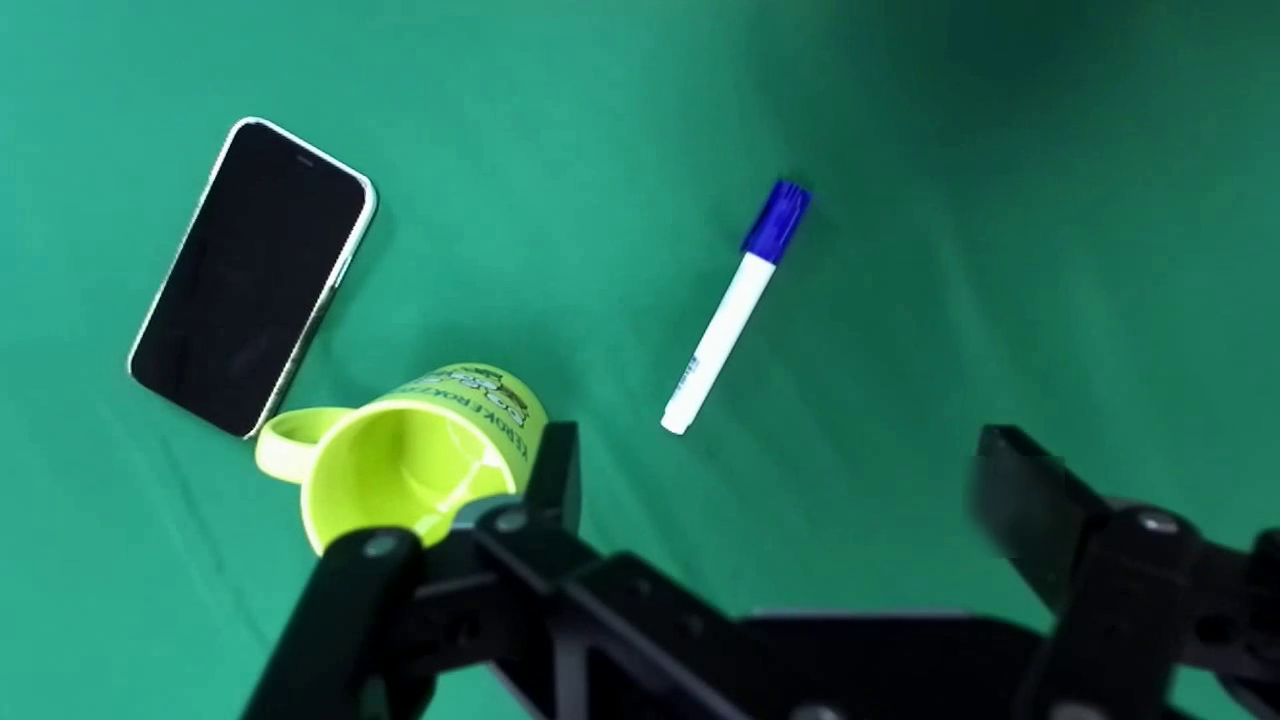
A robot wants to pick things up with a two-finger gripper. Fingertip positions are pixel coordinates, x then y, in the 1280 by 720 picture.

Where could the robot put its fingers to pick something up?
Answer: [[696, 296], [767, 330]]

